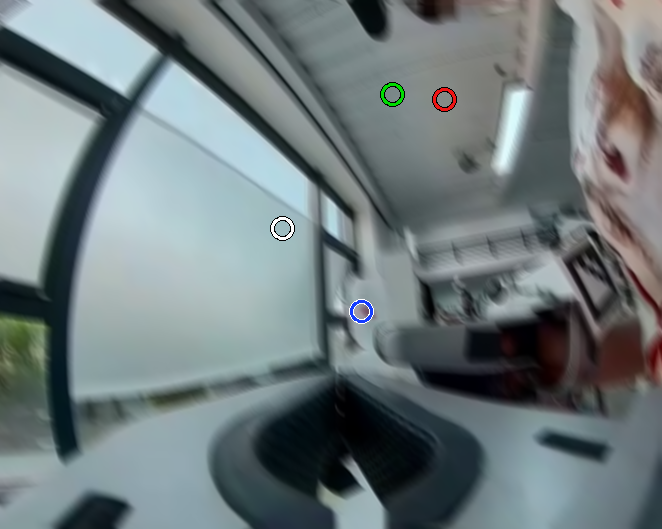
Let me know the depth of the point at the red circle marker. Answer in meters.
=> 1.79 m.
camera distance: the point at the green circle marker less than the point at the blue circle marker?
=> No.
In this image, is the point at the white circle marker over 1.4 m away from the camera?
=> Yes.
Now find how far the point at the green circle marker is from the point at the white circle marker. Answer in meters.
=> 1.65 m.
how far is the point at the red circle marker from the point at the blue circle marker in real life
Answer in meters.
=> 2.21 m.
